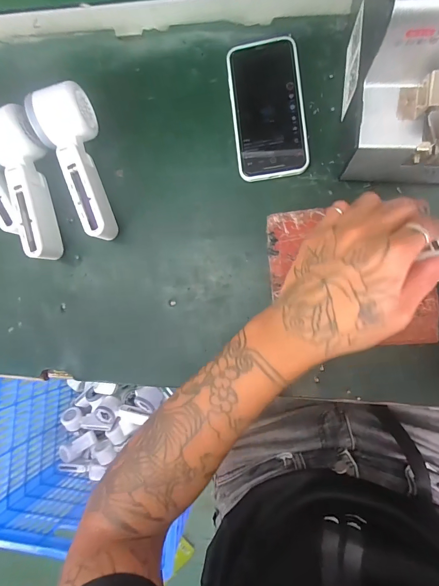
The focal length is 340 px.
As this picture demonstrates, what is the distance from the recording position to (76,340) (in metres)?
0.39

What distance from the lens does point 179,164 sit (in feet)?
1.24

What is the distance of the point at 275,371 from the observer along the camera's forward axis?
0.24 meters

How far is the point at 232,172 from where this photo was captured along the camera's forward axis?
0.37 metres

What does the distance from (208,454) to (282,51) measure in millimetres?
402

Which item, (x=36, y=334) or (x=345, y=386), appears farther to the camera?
(x=36, y=334)

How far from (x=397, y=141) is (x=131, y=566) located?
15.31 inches

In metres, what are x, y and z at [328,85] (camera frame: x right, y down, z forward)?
(0.116, -0.222, 0.360)

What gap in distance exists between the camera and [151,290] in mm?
383

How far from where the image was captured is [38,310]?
1.308 ft

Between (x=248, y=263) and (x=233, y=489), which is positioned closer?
(x=248, y=263)

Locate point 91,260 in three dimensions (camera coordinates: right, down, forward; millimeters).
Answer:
(-149, -38, 392)

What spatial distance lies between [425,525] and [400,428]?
0.12m

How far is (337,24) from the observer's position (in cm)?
35.6

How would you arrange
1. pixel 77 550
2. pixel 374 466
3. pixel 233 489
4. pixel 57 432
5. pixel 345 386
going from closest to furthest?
pixel 77 550 → pixel 345 386 → pixel 374 466 → pixel 233 489 → pixel 57 432

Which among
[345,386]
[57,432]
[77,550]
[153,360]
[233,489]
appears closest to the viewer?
[77,550]

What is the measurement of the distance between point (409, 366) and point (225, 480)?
31.3 cm

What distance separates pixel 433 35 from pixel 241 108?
18.4 cm

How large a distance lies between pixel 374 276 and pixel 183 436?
0.611 ft

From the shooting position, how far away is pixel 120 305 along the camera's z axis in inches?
15.28

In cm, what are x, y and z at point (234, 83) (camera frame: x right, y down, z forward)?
(1.7, -22.7, 36.5)

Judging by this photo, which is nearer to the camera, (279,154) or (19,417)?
(279,154)

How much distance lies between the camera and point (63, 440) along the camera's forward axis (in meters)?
1.07
